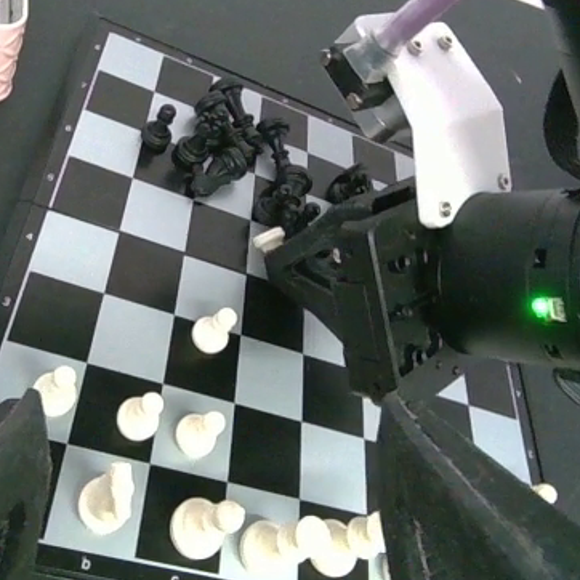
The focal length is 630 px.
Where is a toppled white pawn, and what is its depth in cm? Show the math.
Position in the image: (106, 497)
Opposite edges: (93, 480), (129, 516)
Size in pixels = √((129 - 93)² + (516 - 480)²) = 51 px
True size ≈ 1.7 cm
Depth = focal length · true size / size in pixels = 630 · 1.7 / 51 = 21.0 cm
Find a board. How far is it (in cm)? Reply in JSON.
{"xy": [120, 261], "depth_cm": 27.3}
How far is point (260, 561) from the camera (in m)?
0.226
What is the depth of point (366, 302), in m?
0.202
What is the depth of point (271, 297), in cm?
29.6
